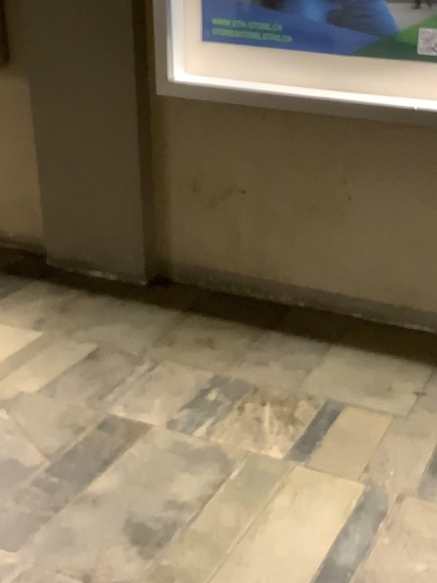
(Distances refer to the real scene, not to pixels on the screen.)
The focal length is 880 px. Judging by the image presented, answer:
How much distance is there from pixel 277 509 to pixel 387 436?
438 mm

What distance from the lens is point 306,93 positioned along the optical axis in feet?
8.77

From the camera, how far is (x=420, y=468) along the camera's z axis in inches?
87.3

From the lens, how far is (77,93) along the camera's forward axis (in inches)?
124

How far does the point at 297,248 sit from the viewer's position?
10.1 ft

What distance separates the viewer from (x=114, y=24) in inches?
117

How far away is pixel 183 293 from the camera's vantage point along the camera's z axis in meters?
3.27

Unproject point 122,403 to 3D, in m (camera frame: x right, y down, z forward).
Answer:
(-0.28, 0.32, 2.55)

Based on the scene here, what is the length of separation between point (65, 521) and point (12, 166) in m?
1.88

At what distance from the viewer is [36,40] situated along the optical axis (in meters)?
3.16

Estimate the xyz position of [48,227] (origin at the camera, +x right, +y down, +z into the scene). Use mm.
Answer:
(-657, -247, 3465)

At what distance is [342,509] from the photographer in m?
2.08

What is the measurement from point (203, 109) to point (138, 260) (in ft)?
2.08

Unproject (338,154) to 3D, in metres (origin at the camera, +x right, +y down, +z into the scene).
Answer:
(0.40, -0.45, 2.88)

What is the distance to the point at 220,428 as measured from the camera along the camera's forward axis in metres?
2.43
